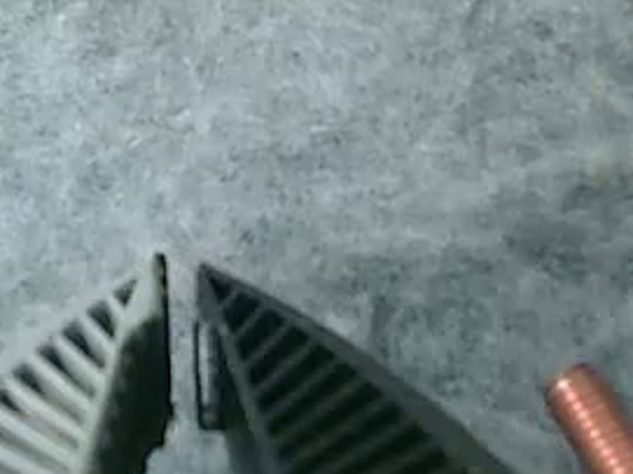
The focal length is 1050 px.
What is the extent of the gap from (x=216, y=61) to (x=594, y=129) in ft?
0.23

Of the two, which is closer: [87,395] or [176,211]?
[87,395]

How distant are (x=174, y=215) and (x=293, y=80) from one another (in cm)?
3.4

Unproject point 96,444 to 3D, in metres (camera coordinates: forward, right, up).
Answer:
(0.098, -0.020, -0.019)

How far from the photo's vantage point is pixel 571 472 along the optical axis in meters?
0.16

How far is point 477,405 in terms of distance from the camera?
0.540 ft

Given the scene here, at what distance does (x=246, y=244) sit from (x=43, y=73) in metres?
0.05

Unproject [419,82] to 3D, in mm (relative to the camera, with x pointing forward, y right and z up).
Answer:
(186, 18, 27)

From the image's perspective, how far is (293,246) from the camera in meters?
0.17

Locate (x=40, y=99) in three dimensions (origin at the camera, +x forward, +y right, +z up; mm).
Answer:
(191, -51, 25)

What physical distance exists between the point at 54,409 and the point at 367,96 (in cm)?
10.0

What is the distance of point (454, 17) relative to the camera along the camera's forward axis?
19.1 centimetres

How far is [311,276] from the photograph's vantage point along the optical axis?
0.568ft

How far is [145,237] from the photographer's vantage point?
0.18m

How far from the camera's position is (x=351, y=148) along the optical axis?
0.18 m

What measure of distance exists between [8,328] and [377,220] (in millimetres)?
63

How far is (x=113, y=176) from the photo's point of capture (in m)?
0.18

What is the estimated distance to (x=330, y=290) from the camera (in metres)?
0.17

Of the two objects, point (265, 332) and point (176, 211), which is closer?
point (265, 332)

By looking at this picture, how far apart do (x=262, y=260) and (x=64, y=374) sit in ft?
0.22
